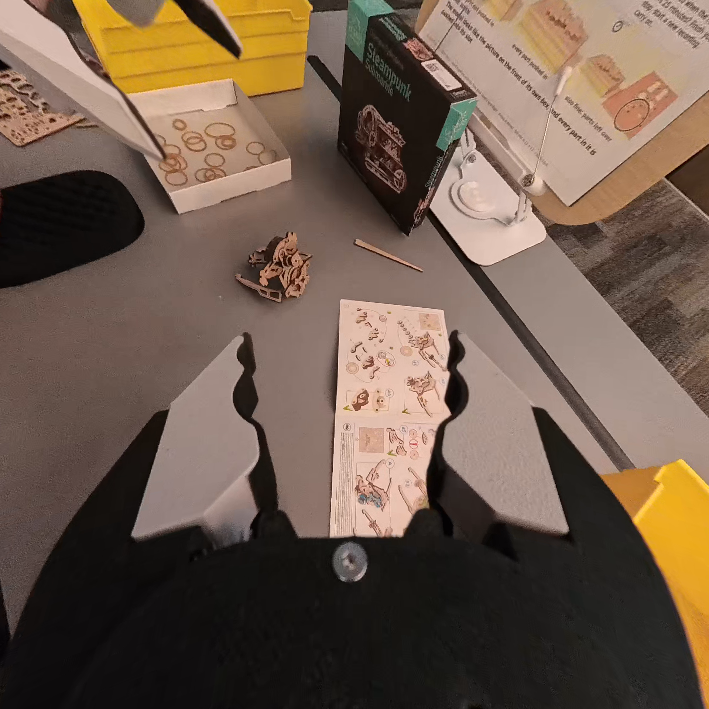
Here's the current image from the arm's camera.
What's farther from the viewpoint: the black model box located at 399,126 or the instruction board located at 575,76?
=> the black model box
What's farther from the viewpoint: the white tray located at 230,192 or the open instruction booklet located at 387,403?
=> the white tray
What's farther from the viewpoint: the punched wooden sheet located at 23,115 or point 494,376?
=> the punched wooden sheet located at 23,115
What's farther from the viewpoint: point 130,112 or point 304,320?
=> point 304,320
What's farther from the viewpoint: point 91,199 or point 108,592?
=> point 91,199
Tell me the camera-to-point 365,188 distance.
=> approximately 0.461 m
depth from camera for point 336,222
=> approximately 0.430 m
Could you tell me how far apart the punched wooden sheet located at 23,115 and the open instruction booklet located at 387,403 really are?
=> approximately 0.619 m
